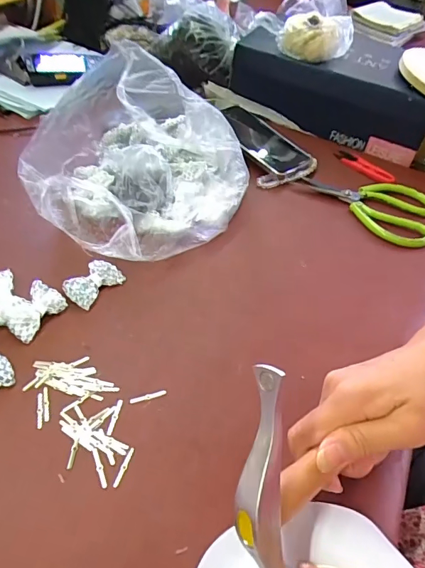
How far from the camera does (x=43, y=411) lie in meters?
0.342

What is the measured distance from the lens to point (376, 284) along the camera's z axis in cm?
48.6

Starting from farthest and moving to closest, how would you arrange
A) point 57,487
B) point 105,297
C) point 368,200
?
point 368,200 > point 105,297 > point 57,487

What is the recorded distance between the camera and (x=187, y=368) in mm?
390

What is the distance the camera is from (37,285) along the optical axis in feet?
1.319

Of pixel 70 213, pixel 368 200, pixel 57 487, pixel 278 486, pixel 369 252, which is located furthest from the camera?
pixel 368 200

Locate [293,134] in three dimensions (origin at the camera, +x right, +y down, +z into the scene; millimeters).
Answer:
(133, -245, 716)

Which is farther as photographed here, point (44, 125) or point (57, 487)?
point (44, 125)

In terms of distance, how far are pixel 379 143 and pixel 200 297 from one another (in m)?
0.430

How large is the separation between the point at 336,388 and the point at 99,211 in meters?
0.315

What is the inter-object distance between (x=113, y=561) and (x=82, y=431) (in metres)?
0.092

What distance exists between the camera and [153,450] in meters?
0.331

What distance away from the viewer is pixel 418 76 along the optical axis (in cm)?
64.2

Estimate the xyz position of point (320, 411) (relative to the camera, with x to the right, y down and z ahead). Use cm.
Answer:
(7.3, 8.6, 29.4)

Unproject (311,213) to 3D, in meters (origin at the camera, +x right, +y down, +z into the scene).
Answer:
(0.129, -0.091, 0.570)

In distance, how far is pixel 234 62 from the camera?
0.735 m

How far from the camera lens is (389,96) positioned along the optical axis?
24.76 inches

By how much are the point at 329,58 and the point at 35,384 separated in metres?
0.613

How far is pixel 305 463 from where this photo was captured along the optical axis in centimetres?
27.6

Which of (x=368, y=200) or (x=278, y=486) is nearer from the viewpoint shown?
(x=278, y=486)

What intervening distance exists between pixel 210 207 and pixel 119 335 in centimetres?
18.3

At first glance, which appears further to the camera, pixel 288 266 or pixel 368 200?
pixel 368 200

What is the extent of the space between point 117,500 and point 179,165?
393 mm
